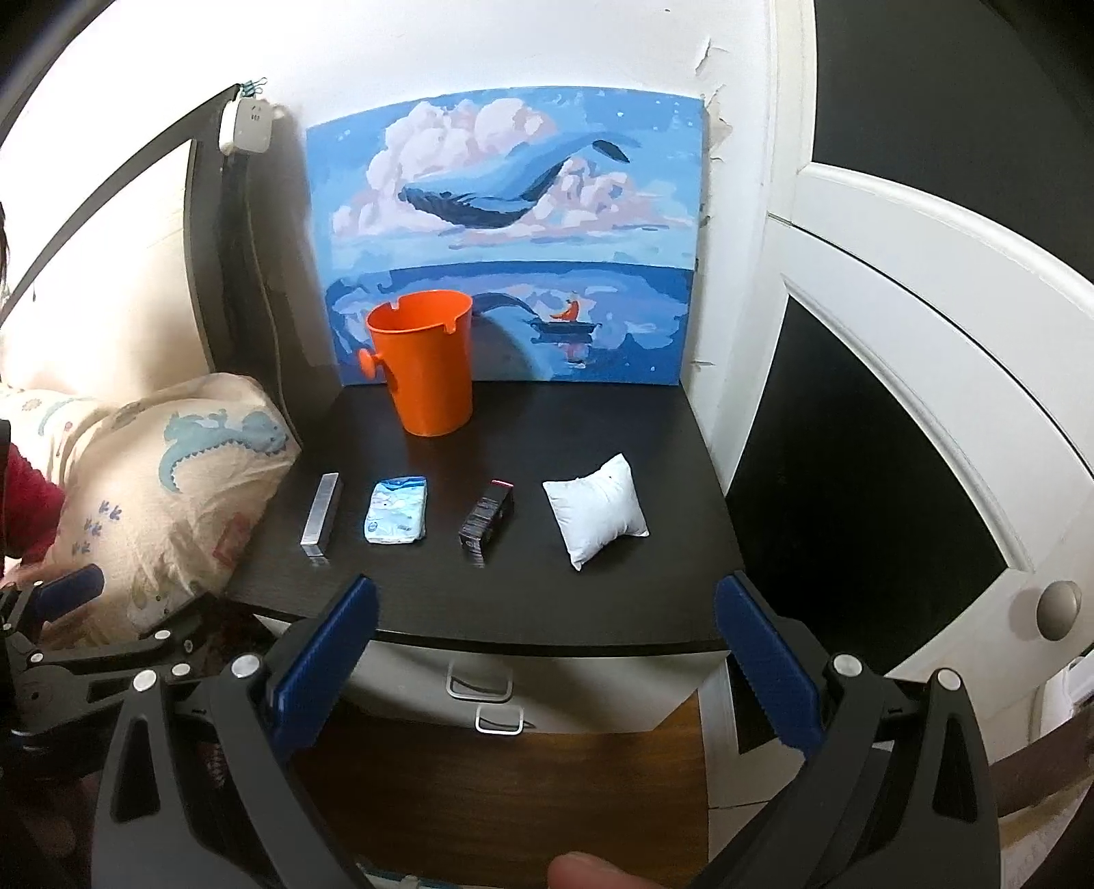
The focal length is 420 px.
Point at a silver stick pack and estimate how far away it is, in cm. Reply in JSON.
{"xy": [321, 510], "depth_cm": 37.7}
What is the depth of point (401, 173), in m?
0.403
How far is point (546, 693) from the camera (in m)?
0.424
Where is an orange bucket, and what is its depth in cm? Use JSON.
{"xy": [424, 360], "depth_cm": 41.4}
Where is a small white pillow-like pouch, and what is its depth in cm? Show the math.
Pixel: (596, 509)
Endpoints: (559, 527), (637, 497)
Span in the image = sqrt((637 - 559)^2 + (527 - 497)^2) = 84 px
Physical span: about 7.2 cm
Distance = focal length * physical span / span in the image = 420 * 7.2 / 84 = 36.0 cm
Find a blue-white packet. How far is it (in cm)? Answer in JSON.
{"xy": [396, 509], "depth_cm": 39.4}
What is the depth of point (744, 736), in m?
0.458
